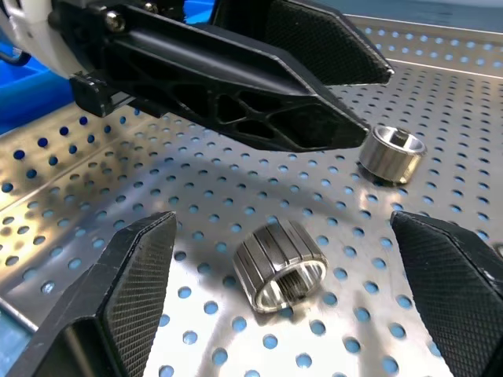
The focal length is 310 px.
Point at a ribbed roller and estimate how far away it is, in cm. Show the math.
Position in the image: (280, 265)
Endpoints: (242, 284), (317, 247)
Apparent size = √((317 − 242)² + (284 − 247)²) = 84 px
True size ≈ 3.4 cm
Distance = focal length × true size / apparent size = 310 × 3.4 / 84 = 12.5 cm
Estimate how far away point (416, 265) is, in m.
0.087
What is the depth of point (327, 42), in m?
0.119
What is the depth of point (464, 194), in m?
0.197
